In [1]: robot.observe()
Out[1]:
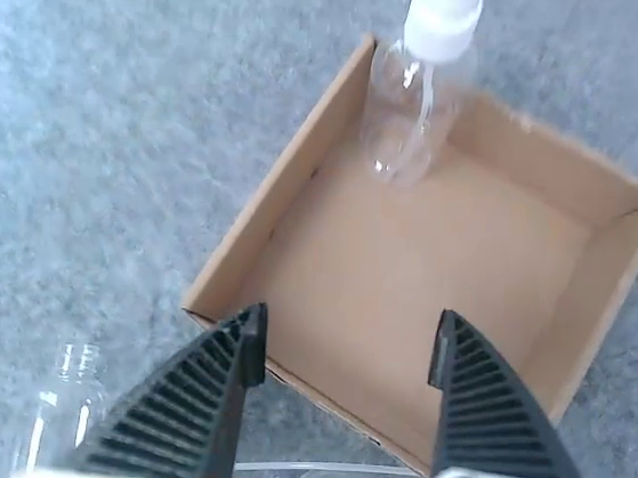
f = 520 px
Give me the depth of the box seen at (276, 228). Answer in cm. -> From the viewpoint of this photo, the box seen at (276, 228) is 28 cm away.
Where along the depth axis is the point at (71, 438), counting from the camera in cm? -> Looking through the camera, the point at (71, 438) is about 26 cm away.
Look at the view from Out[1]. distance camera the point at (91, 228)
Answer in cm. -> The point at (91, 228) appears at a camera distance of 29 cm.
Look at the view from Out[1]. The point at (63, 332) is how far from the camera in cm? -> Seen from the camera, the point at (63, 332) lies at a depth of 28 cm.
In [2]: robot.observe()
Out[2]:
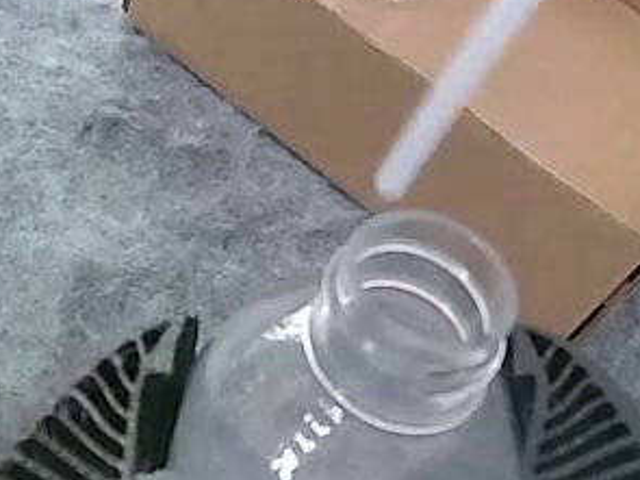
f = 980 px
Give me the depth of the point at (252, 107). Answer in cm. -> In camera coordinates, the point at (252, 107) has a depth of 26 cm.
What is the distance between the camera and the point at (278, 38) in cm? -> The range from the camera to the point at (278, 38) is 24 cm.
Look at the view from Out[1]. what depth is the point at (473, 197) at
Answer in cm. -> From where the picture was taken, the point at (473, 197) is about 28 cm away.
